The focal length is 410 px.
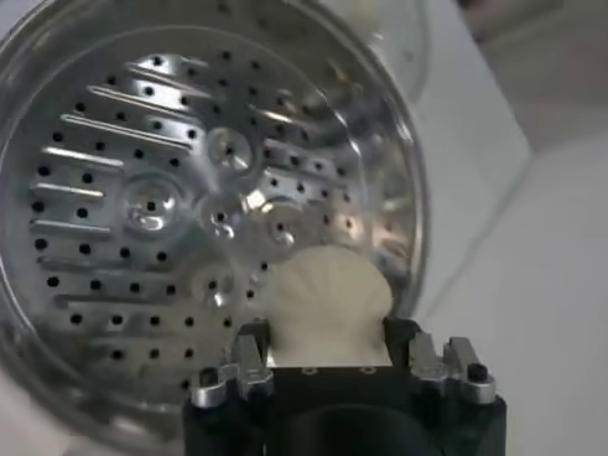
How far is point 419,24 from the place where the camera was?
2.054ft

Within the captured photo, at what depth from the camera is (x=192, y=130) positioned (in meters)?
0.31

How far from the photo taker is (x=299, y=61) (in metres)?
0.34

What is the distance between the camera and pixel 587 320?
45.1 centimetres

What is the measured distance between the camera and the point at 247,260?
32.4cm

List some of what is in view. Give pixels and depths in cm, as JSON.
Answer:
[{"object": "steamer", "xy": [185, 211], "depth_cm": 30.2}]

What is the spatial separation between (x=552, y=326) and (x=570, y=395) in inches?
3.71

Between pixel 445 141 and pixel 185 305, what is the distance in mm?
495

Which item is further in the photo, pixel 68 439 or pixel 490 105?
pixel 490 105

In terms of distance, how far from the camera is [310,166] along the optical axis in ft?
1.16

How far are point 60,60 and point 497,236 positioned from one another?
61.6cm

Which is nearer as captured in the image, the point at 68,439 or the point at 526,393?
the point at 68,439

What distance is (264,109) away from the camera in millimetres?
337

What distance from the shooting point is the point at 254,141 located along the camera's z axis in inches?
13.05

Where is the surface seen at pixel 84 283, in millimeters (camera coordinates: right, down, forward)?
(-144, 36, 272)

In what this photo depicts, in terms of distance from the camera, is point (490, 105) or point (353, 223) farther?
point (490, 105)

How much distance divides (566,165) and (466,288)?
0.30 m

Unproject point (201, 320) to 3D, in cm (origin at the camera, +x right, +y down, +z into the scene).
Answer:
(-7.6, 6.9, 30.6)
